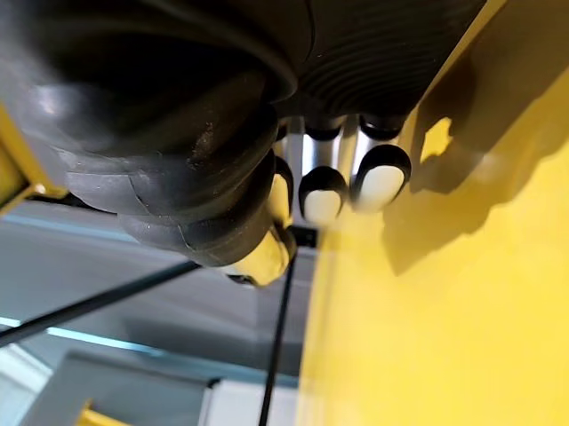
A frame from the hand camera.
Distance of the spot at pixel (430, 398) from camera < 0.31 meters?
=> Yes
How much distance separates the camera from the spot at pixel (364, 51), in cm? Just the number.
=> 6.8
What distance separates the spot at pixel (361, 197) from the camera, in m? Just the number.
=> 0.124
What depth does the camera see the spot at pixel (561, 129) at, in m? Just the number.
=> 0.076
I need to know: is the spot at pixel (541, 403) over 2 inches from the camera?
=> Yes
